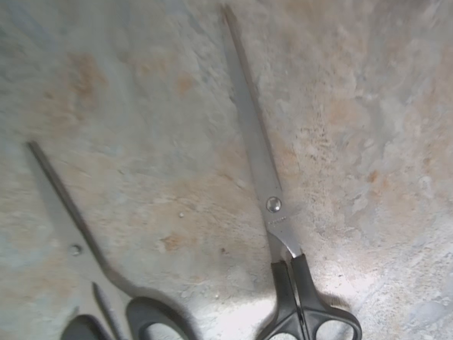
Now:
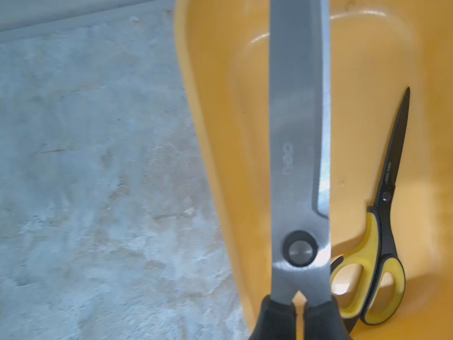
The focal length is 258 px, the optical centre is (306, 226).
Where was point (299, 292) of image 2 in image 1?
moved
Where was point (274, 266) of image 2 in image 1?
moved
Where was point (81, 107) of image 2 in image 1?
out of view
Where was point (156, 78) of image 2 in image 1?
out of view
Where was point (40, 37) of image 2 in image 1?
out of view
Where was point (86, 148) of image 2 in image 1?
out of view
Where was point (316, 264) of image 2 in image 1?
moved
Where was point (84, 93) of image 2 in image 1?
out of view
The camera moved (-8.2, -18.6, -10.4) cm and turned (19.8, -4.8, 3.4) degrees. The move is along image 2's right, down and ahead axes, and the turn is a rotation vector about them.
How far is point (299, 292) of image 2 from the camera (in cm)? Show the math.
Match in image 1: it moved, so can't triangulate
Depth ≈ 7.4 cm
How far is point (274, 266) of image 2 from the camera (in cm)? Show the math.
Match in image 1: it moved, so can't triangulate
Depth ≈ 7.2 cm
